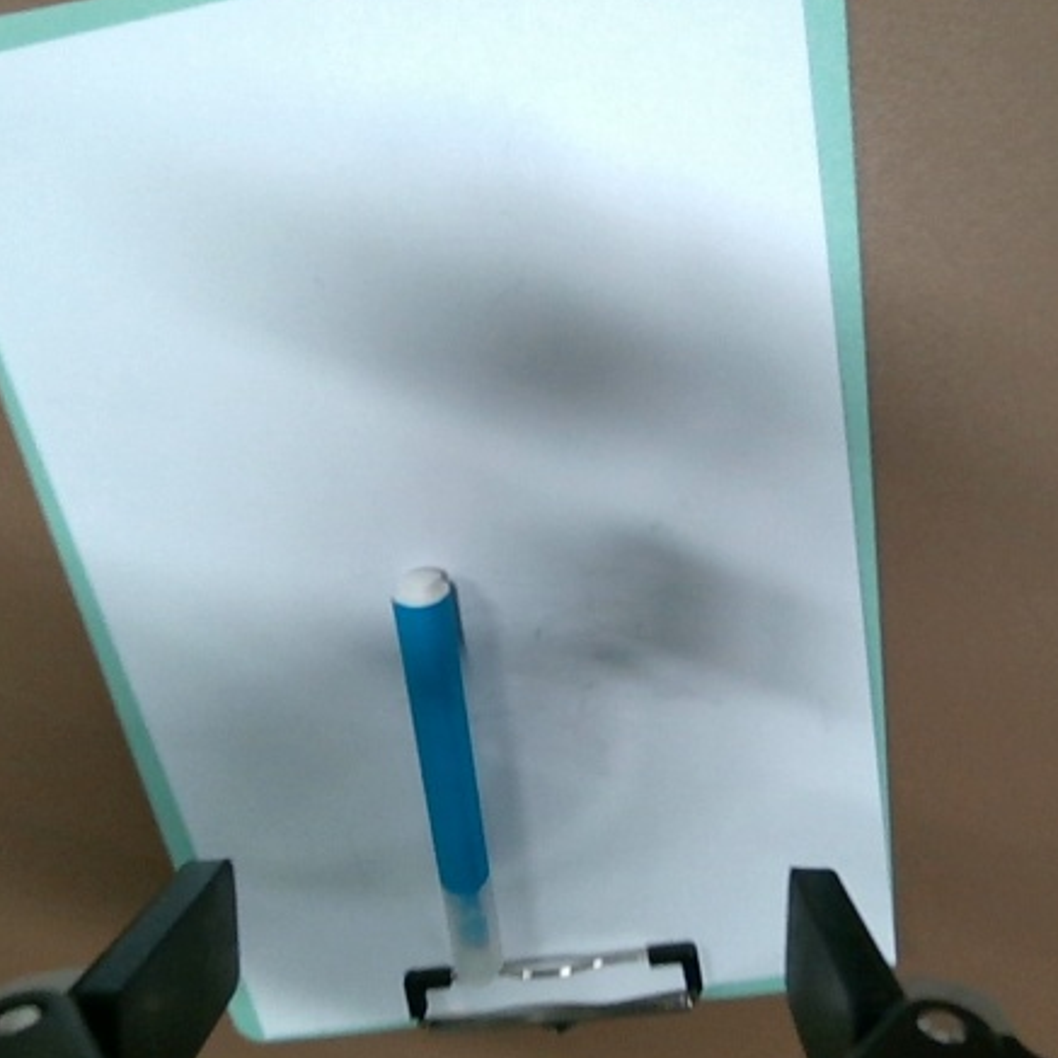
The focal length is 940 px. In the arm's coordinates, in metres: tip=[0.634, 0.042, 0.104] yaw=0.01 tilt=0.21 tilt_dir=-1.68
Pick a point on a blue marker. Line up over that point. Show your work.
Blue marker: pixel (444, 775)
Going straight down, the gripper lands at: (548, 641)
Gap right in the image: about -0.029 m
Gap up in the image: about -0.036 m
Image right, in the arm's axes = (cos(yaw), sin(yaw)) = (cos(0.01), sin(0.01)) = (1.000, 0.010)
Image up, in the arm's axes = (-sin(yaw), cos(yaw)) = (-0.010, 1.000)
Move = gap right * image right + gap up * image up = -0.029 * (1.000, 0.010) + (-0.036) * (-0.010, 1.000) = (-0.029, -0.036) m
Target = tip + move = (0.634, 0.042) + (-0.029, -0.036) = (0.605, 0.006) m
Length of the move = sqrt((-0.029)^2 + (-0.036)^2) = 0.046 m
Lined up before the move (within 0.02 m)? 0.046 >= 0.02, so no
